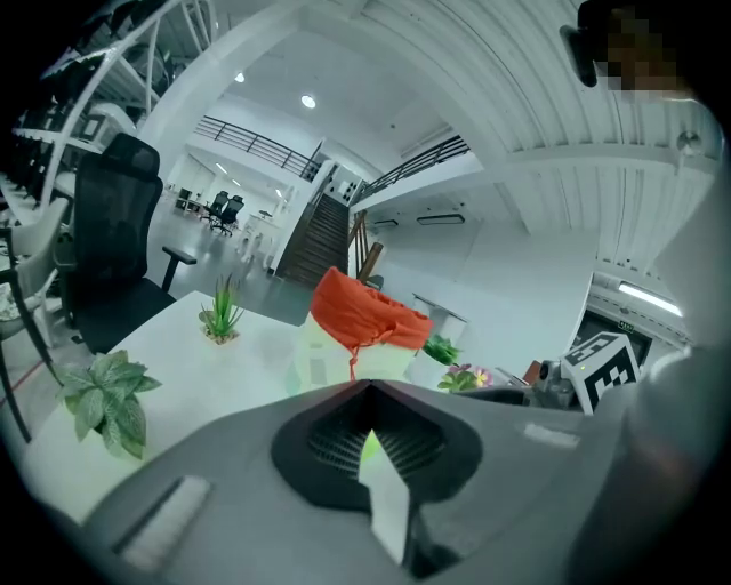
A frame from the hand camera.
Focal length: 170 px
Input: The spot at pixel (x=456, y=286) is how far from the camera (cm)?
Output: 267.7 cm
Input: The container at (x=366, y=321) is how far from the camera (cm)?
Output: 17.9 cm
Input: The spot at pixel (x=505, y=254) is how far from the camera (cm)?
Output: 212.4 cm
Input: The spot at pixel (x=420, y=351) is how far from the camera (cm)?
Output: 44.9 cm
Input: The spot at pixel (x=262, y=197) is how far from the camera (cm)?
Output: 402.0 cm
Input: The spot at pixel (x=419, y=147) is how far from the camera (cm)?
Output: 369.7 cm
